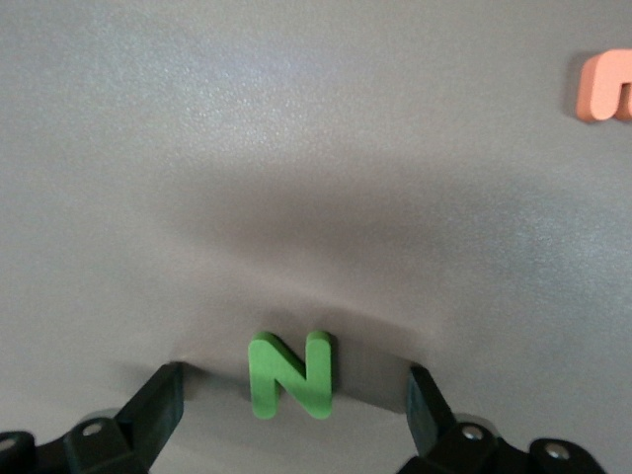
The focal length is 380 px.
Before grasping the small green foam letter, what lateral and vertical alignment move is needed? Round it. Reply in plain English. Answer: To point right at the small green foam letter, I need to shift 1 cm left and 2 cm up.
